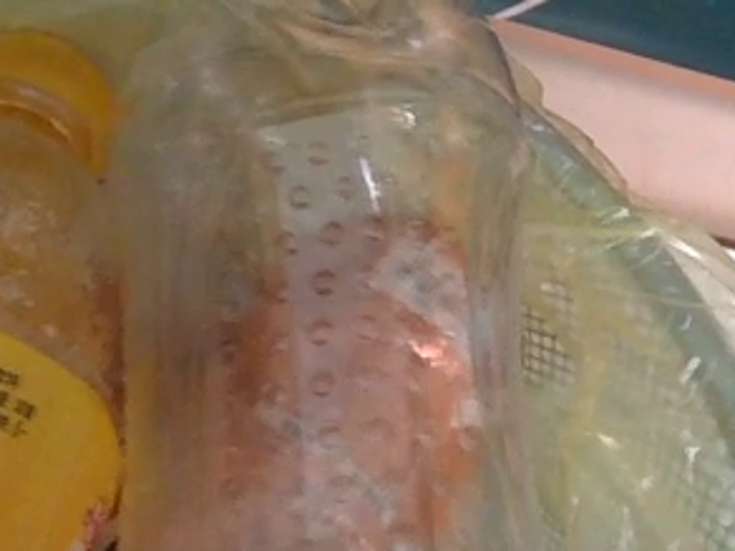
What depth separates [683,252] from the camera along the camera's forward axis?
0.17 metres

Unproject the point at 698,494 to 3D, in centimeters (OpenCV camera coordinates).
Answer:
(5.6, 3.7, 16.7)

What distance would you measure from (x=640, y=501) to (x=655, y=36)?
271mm

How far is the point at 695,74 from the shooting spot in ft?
1.36

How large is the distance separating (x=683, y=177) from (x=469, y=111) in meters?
0.33

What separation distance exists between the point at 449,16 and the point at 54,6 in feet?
0.23

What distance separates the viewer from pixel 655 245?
17.5 cm

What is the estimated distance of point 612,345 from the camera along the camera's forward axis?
174 mm

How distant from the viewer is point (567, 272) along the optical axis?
0.583 ft

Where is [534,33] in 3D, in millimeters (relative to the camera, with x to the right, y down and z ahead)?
(68, -98, 404)

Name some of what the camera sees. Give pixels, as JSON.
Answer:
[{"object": "clear crushed bottle", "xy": [318, 431]}]

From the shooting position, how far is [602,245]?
6.94 inches

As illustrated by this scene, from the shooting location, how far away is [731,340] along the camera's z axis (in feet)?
0.56

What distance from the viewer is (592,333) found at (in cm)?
17.6
